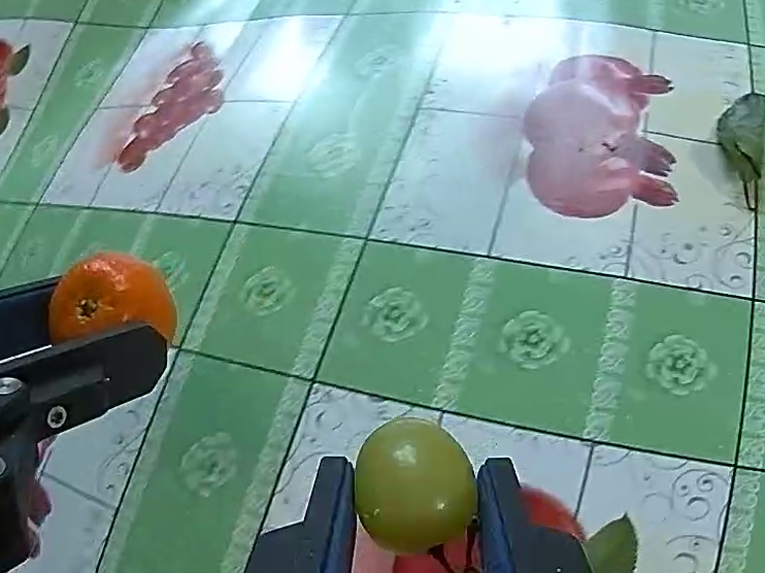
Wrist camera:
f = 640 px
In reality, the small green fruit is 2.2 centimeters wide.
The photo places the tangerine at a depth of 14.9 centimeters.
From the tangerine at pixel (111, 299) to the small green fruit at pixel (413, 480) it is 9.1 centimeters.
